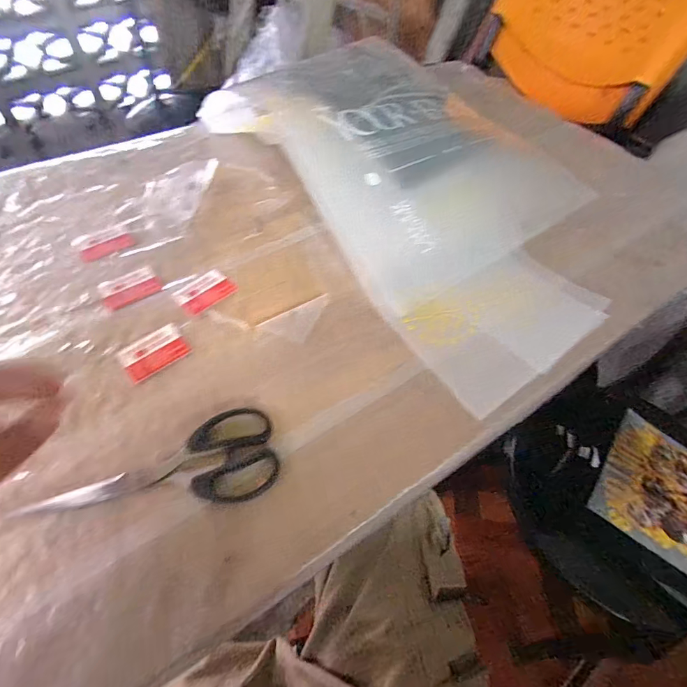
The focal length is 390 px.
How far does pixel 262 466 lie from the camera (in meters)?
0.294

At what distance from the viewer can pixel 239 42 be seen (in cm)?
133.0

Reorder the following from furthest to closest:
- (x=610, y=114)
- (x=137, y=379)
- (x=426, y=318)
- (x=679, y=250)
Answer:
(x=610, y=114) > (x=679, y=250) > (x=426, y=318) > (x=137, y=379)

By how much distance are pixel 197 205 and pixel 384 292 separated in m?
0.246

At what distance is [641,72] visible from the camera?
875mm

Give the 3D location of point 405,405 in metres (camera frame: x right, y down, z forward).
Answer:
(0.053, 0.053, 0.333)

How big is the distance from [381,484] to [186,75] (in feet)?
7.936

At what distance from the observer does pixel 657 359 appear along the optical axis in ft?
2.432

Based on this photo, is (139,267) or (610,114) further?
(610,114)

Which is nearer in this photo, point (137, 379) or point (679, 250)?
point (137, 379)

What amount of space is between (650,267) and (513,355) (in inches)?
8.88

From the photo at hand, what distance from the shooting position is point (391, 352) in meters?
0.366

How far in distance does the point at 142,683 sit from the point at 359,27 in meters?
1.593

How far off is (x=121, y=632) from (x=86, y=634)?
0.070 ft

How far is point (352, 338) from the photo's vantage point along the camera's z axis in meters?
0.371

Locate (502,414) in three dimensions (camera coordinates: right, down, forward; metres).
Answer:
(0.136, 0.060, 0.335)

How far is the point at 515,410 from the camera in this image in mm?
342

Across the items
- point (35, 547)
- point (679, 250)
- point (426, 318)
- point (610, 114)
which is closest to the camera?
point (35, 547)

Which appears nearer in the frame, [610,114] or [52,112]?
[610,114]

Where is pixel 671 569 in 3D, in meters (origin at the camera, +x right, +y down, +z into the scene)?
(0.465, 0.320, 0.556)

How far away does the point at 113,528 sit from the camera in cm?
27.3

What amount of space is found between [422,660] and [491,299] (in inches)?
12.48

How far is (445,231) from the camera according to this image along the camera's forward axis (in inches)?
17.04
